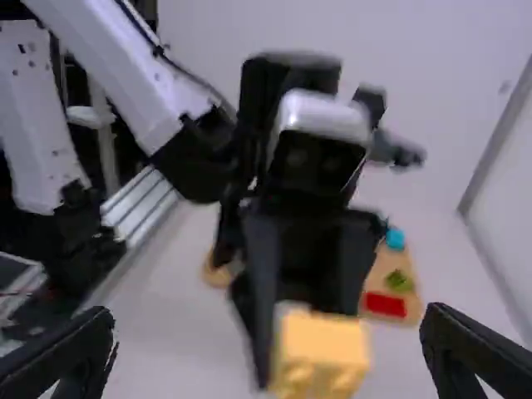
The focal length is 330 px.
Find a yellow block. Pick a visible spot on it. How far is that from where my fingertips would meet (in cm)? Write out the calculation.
Where the fingertips would meet: at (269, 323), depth ≈ 9.5 cm
Yellow block: at (322, 353), depth ≈ 11.5 cm
Ahead = object depth - fingertip depth = 11.5 - 9.5 = 2.0 cm
Right of the fingertips ≈ 1.9 cm
Down from the fingertips ≈ 1.8 cm
Distance = √(ahead² + right² + down²) = √(2.0² + 1.9² + 1.8²) = 3.3 cm
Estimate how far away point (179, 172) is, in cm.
27.1
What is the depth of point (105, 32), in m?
0.243
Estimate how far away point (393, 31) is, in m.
0.663
